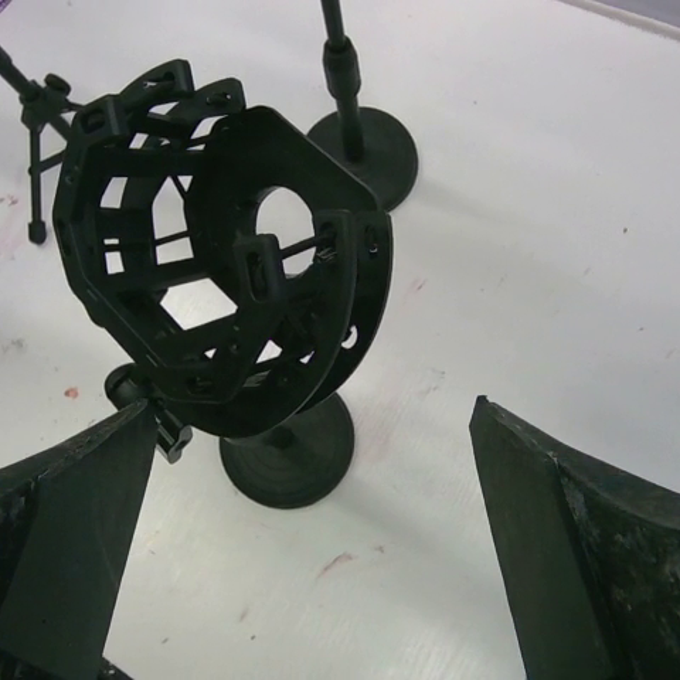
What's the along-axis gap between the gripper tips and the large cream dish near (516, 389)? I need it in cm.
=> no large cream dish in view
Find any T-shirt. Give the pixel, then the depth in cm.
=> not in frame
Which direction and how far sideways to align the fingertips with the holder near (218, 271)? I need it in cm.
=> left 3.5 cm
